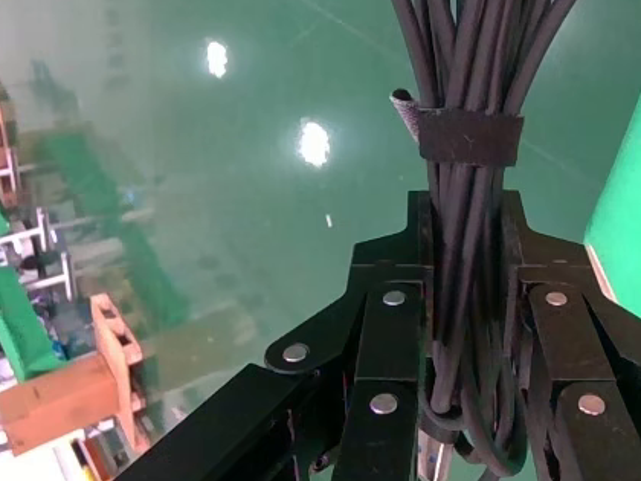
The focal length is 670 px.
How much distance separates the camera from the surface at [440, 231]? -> Roughly 5.7 inches.
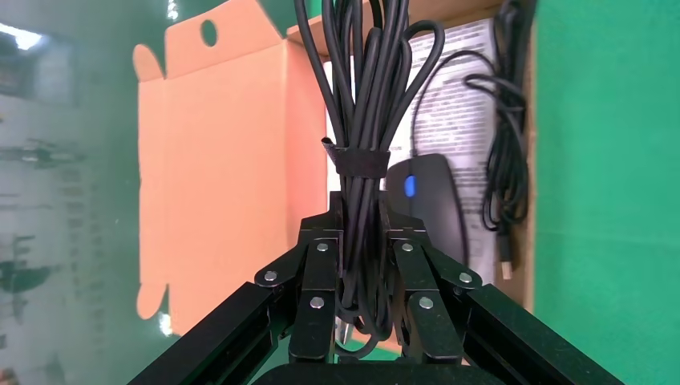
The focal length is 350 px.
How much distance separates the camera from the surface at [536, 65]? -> Roughly 7.8 inches.
